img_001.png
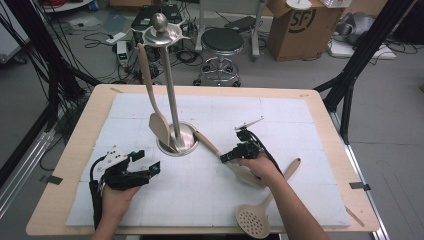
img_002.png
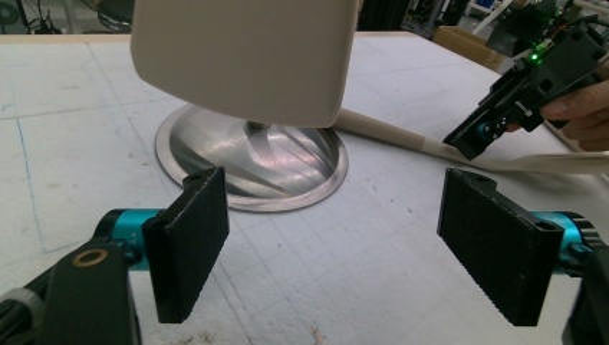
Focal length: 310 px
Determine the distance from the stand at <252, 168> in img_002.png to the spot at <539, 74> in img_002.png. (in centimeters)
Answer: 23.7
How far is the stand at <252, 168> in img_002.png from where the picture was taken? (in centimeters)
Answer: 22.4
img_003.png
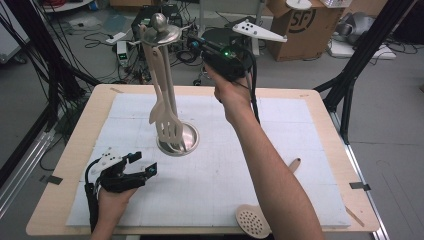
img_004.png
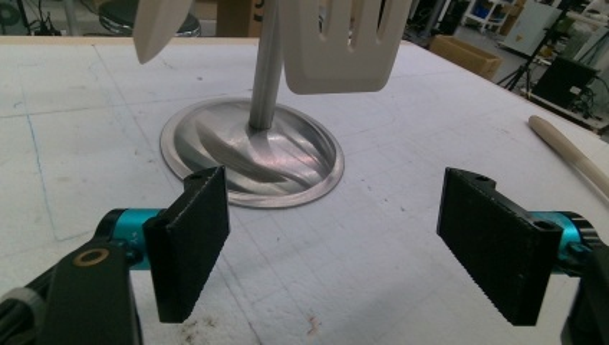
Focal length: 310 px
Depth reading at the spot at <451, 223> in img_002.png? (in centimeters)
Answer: 10.0
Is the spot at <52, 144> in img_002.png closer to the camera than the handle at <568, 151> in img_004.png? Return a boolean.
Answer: True
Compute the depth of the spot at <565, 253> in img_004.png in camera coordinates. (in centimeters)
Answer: 7.2
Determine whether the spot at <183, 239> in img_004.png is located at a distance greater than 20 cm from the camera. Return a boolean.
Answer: False
